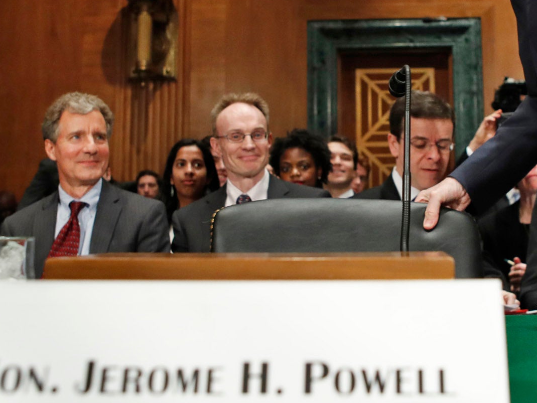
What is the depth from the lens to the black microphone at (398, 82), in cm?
106.0
